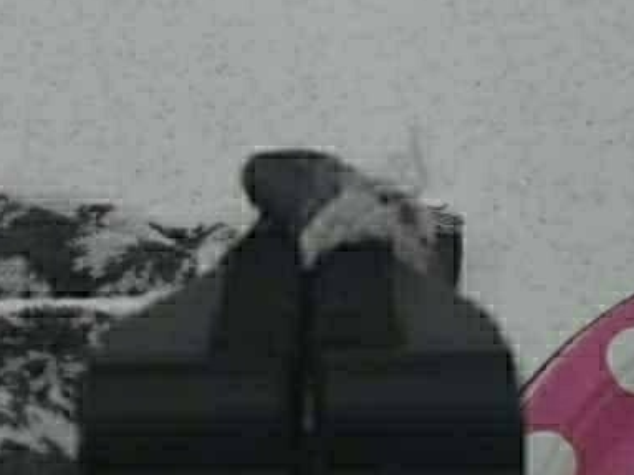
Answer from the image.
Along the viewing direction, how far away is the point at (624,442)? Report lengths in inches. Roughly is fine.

10

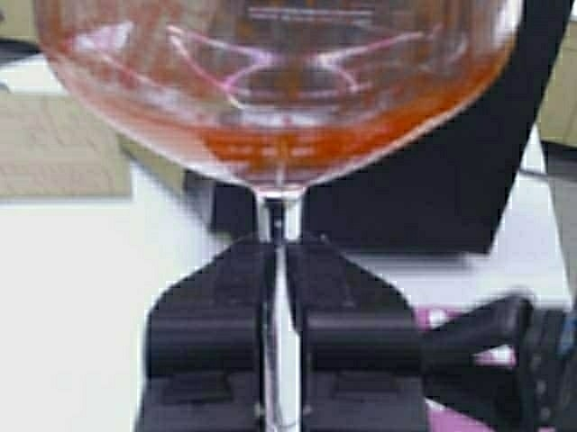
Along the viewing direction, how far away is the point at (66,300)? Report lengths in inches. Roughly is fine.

19

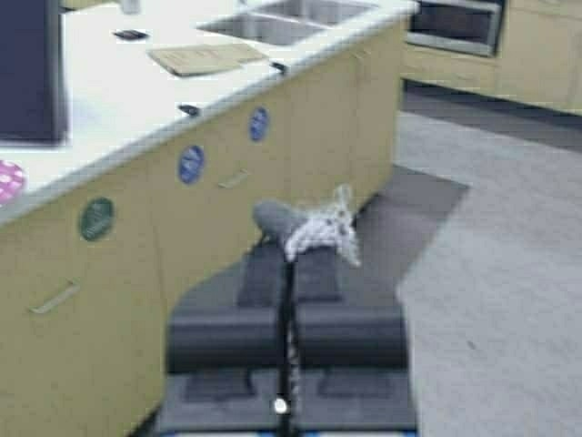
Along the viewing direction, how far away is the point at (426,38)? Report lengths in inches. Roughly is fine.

144

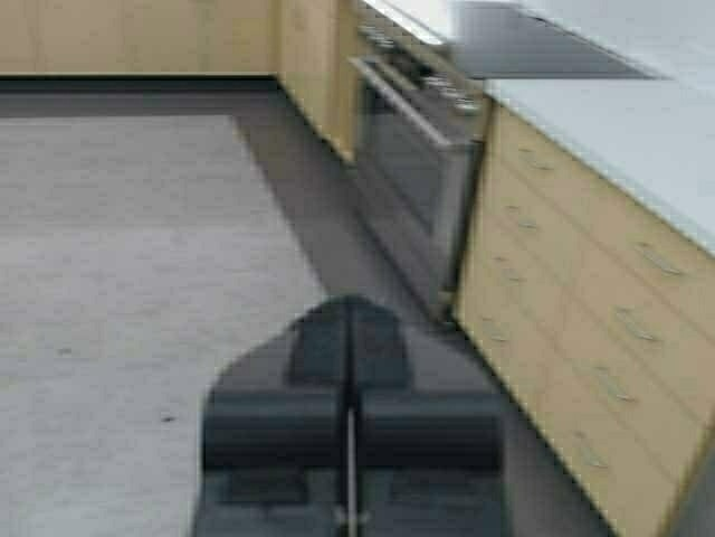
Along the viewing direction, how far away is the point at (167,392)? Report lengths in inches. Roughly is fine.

75

